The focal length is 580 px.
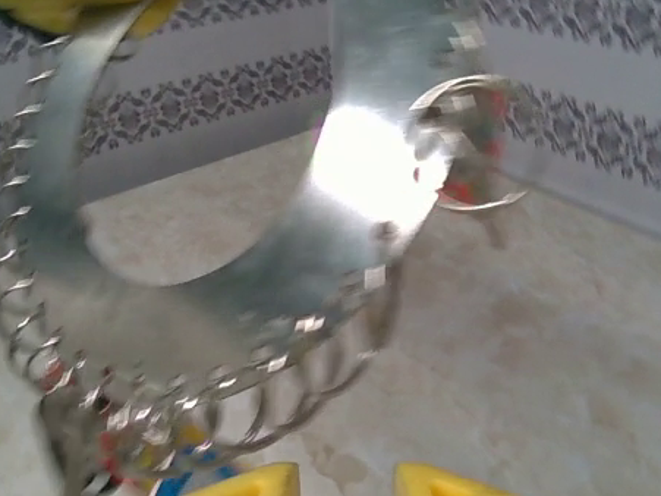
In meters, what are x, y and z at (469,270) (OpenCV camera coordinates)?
(0.138, 0.023, 0.570)

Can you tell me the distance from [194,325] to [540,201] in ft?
2.055

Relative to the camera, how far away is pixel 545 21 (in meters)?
0.664

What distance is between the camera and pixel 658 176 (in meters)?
0.613

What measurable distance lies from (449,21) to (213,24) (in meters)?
0.775

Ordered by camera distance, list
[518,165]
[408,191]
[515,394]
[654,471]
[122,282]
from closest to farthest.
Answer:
[408,191], [122,282], [654,471], [515,394], [518,165]

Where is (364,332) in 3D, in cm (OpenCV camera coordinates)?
(0.7, 1.6, 11.1)

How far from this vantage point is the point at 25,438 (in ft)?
1.385

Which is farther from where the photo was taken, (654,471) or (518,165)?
(518,165)

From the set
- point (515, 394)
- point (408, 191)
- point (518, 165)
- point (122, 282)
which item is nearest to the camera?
point (408, 191)

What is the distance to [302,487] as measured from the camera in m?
0.375

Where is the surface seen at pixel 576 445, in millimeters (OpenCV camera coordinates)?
(171, 137, 388)

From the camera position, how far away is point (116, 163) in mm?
803

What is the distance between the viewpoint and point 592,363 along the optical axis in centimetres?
45.3

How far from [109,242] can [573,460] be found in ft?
1.704

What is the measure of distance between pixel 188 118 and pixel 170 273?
33.1cm

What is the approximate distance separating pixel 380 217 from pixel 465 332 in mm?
411

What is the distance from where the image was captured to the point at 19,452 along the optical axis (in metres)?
0.412

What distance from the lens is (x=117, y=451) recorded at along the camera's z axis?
12.5 cm

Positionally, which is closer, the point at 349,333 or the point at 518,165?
the point at 349,333

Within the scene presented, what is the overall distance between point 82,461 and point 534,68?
0.693m

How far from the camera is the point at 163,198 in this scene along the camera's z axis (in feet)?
2.416

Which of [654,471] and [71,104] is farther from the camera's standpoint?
[654,471]
